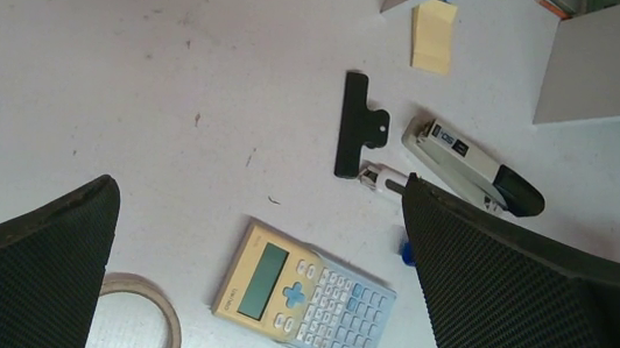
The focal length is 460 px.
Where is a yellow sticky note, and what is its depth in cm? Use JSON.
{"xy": [434, 18], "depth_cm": 48.0}
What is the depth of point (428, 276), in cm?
12.5
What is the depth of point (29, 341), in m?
0.097
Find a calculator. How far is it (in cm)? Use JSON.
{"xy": [283, 291], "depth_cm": 37.9}
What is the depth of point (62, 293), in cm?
10.9
